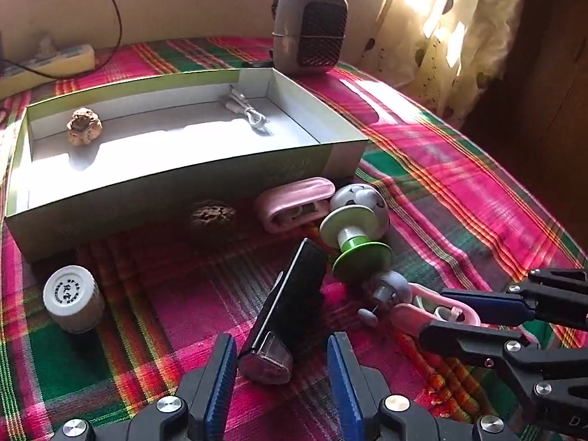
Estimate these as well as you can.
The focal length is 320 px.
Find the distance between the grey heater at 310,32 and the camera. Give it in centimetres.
33.8 cm
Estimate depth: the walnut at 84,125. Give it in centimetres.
19.3 cm
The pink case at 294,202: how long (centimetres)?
4.9 cm
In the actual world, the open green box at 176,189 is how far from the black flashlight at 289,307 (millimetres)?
91 mm
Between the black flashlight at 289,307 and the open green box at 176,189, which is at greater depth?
the open green box
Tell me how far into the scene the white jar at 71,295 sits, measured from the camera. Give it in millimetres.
119 mm
